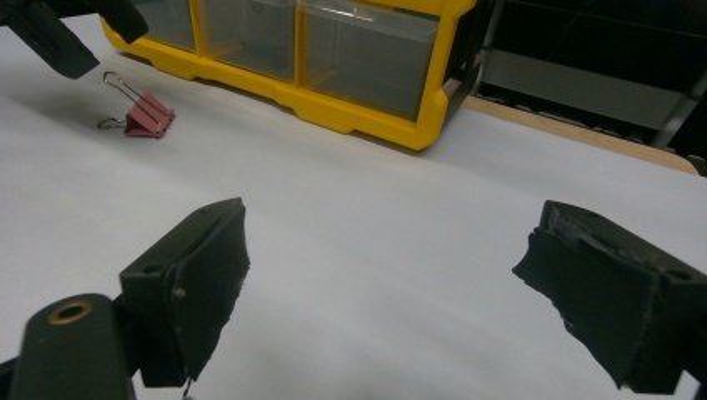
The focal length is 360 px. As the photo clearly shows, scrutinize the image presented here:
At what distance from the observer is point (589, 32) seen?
135.6cm

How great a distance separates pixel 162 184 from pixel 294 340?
0.149 m

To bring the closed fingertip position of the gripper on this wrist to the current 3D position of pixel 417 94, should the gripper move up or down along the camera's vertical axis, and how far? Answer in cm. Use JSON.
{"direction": "up", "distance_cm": 8.9}

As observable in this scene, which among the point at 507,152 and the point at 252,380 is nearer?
the point at 252,380

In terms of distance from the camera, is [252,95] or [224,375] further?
[252,95]

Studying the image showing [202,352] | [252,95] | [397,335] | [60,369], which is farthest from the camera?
[252,95]

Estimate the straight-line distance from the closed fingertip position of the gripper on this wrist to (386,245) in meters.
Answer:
0.109

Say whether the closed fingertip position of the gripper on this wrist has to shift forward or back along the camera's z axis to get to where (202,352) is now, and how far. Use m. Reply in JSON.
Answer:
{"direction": "back", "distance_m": 0.041}

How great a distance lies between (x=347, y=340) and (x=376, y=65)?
211 millimetres

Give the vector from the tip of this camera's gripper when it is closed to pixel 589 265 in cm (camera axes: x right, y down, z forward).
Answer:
(4.2, 0.8, -3.5)

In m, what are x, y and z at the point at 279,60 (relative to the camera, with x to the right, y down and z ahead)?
(-0.067, -0.127, 0.331)

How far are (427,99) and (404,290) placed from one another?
0.492 ft

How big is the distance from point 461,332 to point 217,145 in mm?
223

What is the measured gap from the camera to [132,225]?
0.211m

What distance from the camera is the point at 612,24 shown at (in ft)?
4.285

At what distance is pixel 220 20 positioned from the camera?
1.111 feet

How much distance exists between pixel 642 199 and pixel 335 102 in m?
0.262

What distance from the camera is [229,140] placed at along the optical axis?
296 millimetres

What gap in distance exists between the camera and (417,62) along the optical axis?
0.884 feet

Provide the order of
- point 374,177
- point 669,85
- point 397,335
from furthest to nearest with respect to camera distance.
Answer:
1. point 669,85
2. point 374,177
3. point 397,335

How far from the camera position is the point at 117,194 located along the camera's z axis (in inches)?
9.12

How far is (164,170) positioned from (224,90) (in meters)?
0.145

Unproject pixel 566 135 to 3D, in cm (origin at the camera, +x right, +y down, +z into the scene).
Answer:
(24.2, -7.2, 41.0)

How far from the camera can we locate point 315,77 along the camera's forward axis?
321mm

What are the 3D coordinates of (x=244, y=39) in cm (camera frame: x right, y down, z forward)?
(-10.2, -15.0, 33.8)

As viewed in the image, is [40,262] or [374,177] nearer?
[40,262]

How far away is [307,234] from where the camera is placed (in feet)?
0.723
